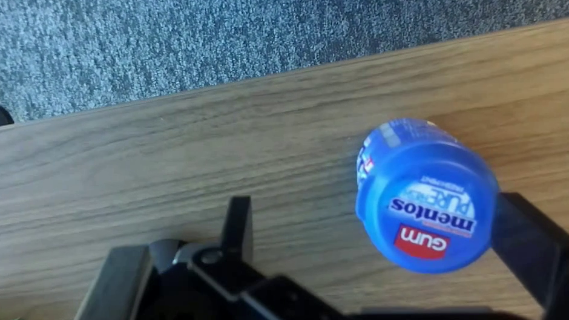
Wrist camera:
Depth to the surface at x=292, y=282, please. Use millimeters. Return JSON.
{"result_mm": 97}
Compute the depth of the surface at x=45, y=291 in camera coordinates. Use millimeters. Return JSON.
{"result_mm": 332}
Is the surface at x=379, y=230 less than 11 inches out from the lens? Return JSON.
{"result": true}
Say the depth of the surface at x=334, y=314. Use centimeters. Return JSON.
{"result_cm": 8.6}
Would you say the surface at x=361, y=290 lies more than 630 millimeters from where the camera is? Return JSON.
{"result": false}
